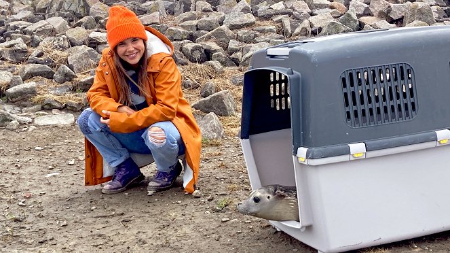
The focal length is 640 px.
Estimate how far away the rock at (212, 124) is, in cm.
519.9
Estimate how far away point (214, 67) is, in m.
7.301
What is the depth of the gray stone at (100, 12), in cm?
983.6
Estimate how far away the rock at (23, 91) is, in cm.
638.3
